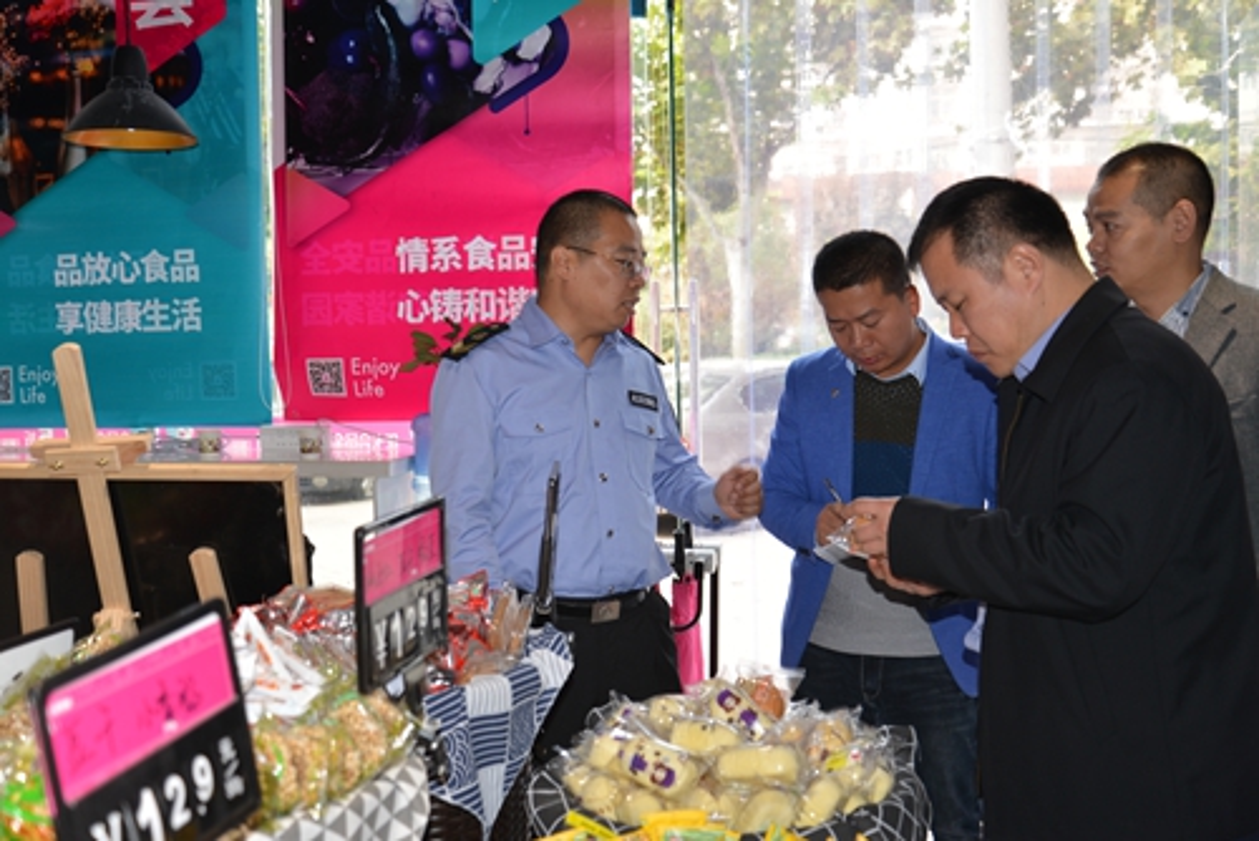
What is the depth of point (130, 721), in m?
0.839
